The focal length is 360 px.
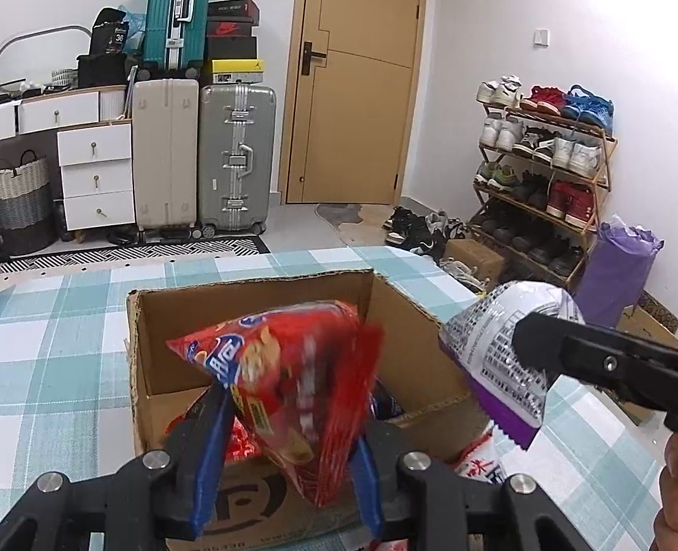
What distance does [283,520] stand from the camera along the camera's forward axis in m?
0.162

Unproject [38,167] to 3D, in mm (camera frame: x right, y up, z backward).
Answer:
(-1436, 569, -1256)

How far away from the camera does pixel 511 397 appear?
0.409 ft

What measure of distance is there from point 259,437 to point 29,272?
1.751 meters

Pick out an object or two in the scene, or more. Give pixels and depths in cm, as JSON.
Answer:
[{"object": "crinkly red foil snack bag", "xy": [292, 383], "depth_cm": 9.5}, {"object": "open brown cardboard box", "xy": [392, 306], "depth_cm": 28.9}, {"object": "wooden shoe rack", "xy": [554, 220], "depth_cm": 142.5}]

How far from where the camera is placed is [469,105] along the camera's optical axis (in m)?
2.138

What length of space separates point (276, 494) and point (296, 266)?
16.60 inches

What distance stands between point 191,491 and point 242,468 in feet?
0.230

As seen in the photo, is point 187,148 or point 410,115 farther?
point 410,115

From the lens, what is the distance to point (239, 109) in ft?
4.979

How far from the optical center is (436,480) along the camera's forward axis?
0.069 metres

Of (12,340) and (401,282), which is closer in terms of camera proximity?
(12,340)

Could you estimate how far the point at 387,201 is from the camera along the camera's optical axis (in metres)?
2.876

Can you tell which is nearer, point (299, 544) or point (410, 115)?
point (299, 544)

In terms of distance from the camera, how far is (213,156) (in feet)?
5.185

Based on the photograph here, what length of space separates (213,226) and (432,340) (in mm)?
1687

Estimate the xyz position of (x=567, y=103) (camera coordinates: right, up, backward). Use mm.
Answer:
(1080, 792, -1286)

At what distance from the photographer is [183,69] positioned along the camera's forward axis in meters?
1.380
